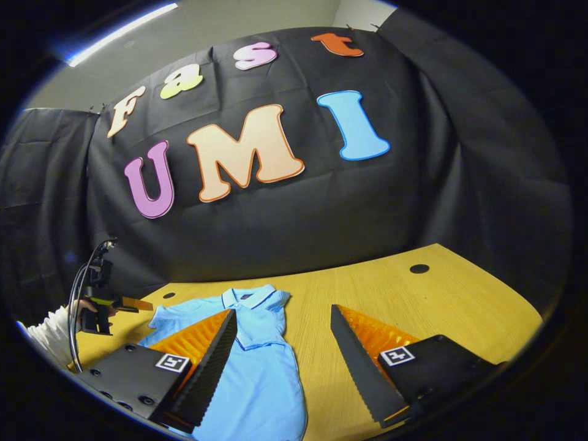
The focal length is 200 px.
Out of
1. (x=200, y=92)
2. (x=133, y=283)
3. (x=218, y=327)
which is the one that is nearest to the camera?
(x=218, y=327)

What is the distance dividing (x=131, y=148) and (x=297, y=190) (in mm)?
753

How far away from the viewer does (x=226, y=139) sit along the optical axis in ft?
1.87

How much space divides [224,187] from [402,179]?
1.856ft

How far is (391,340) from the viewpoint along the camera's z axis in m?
0.08

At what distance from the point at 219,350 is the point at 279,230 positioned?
52.6cm

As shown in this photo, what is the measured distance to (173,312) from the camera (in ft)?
1.44

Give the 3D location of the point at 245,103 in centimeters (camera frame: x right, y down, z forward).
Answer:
(-16.1, -46.7, 56.0)

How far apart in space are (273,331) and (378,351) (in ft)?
1.01

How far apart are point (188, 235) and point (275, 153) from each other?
44.5cm

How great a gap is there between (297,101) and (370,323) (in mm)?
682

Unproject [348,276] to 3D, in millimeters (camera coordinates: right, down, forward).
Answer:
(159, 179, 524)

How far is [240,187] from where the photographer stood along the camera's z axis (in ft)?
1.94

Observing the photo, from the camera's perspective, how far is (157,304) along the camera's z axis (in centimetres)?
50.3

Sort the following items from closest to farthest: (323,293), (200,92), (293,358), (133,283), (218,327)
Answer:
(218,327), (293,358), (323,293), (200,92), (133,283)

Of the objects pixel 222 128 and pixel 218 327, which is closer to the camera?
pixel 218 327

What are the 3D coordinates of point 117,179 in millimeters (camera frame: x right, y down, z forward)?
(-779, -221, 591)

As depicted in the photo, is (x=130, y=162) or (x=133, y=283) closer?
(x=130, y=162)

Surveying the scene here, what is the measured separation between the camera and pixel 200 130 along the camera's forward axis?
57.3 cm

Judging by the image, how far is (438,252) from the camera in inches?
19.19

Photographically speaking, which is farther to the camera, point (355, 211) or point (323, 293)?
point (355, 211)

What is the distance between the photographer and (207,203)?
609 millimetres

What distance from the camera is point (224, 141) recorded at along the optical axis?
0.57 metres
